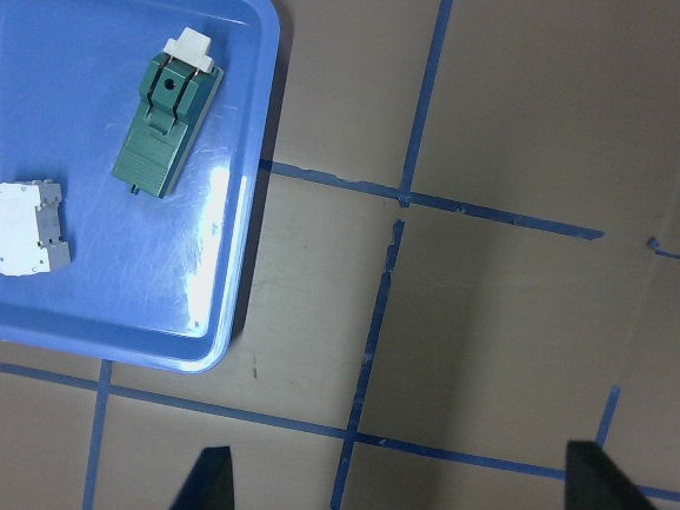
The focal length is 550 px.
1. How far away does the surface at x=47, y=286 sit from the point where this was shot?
About 50.8 cm
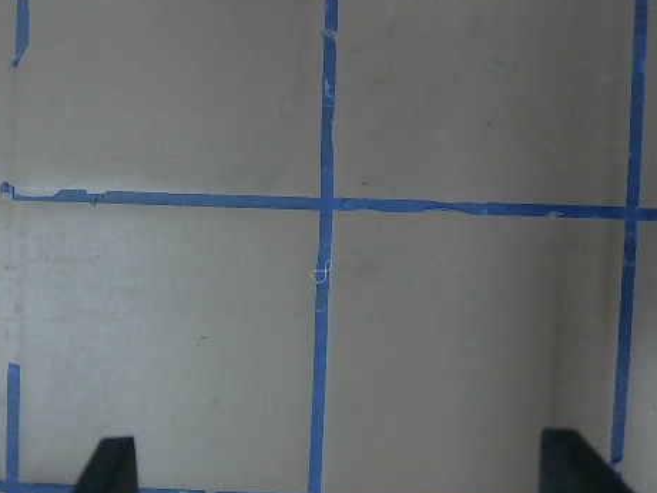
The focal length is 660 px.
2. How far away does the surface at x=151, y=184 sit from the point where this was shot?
About 51.7 cm
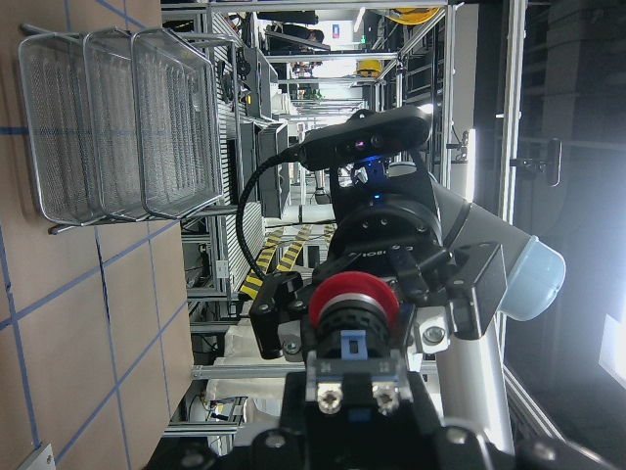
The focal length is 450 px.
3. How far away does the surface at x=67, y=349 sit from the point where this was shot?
About 71.1 cm
